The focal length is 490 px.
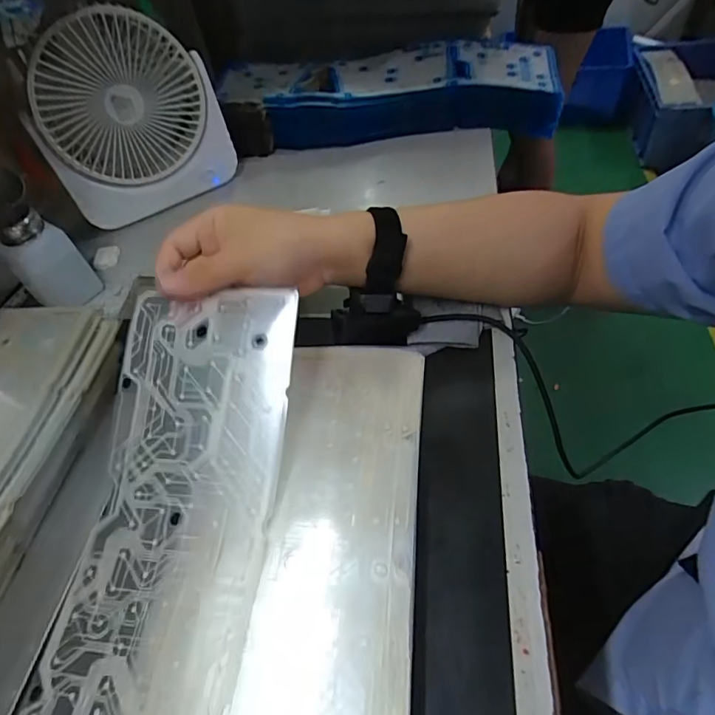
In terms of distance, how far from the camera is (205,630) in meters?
0.28

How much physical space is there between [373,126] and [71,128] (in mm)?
354

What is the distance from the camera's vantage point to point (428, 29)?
674 millimetres

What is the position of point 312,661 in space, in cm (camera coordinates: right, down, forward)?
(-2.4, 16.3, 26.1)

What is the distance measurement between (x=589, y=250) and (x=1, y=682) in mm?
575

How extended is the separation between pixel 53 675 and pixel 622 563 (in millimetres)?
553

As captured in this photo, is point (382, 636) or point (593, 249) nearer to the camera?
point (382, 636)

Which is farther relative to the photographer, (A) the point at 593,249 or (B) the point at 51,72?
(B) the point at 51,72

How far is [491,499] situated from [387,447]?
0.257 feet

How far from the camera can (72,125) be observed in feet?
1.66

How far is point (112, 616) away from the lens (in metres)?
0.29

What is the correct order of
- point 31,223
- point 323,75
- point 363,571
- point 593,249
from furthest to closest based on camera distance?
point 323,75
point 31,223
point 593,249
point 363,571

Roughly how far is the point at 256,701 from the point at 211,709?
24 millimetres

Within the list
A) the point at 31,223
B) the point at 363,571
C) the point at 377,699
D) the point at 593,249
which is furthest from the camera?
the point at 31,223

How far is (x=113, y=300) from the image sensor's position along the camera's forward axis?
0.52m

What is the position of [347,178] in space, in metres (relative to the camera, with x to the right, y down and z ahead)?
(-0.013, -0.230, 0.622)

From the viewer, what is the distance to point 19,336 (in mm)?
399

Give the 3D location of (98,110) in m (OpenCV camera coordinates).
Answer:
(-0.269, -0.256, 0.504)

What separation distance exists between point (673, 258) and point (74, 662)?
44.6 centimetres

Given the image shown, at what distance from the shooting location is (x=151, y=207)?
0.59 m

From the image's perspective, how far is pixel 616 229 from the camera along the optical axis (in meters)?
0.37

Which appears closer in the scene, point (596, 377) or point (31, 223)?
point (31, 223)

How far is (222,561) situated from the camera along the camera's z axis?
0.30m
